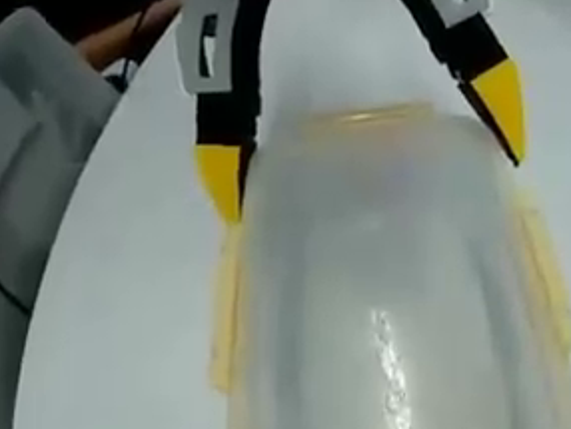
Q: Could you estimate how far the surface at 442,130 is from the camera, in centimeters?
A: 19
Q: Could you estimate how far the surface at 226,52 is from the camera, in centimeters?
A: 17
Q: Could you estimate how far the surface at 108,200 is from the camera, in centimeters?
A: 32
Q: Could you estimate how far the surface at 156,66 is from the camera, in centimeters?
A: 46
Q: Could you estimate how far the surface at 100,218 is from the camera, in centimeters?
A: 31
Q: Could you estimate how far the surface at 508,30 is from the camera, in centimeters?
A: 36
